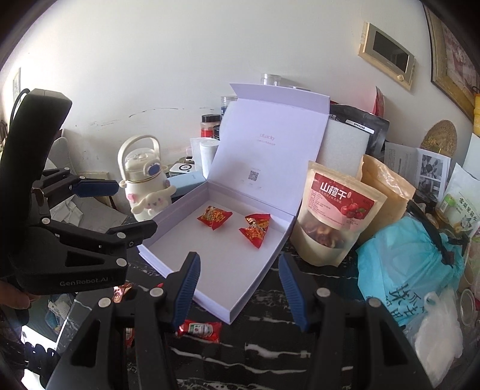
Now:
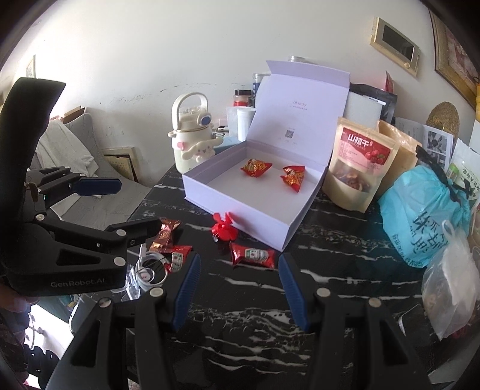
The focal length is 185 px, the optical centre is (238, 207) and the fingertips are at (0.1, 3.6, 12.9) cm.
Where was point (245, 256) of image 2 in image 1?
[189, 331]
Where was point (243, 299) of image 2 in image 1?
[187, 369]
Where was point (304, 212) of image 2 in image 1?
[263, 275]
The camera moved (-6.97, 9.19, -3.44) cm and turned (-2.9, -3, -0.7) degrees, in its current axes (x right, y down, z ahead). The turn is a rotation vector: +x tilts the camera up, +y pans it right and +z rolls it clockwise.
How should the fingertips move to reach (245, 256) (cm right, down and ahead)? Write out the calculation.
In image 1: (189, 331)
Lens distortion: too large to triangulate
Depth: about 25.5 cm
Right of the camera: about 1.0 cm
Down from the camera: about 6.9 cm
Offset = (right, down, depth) - fingertips = (1.0, 6.9, 25.5) - (0.1, 3.6, 12.9) = (0.9, 3.3, 12.6) cm
Between the fingers? no
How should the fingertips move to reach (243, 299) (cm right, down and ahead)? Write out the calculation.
In image 1: (187, 369)
Lens distortion: too large to triangulate
Depth: about 22.1 cm
Right of the camera: about 0.6 cm
Down from the camera: about 12.1 cm
Offset = (right, down, depth) - fingertips = (0.6, 12.1, 22.1) - (0.1, 3.6, 12.9) = (0.5, 8.5, 9.2) cm
Between the fingers? no
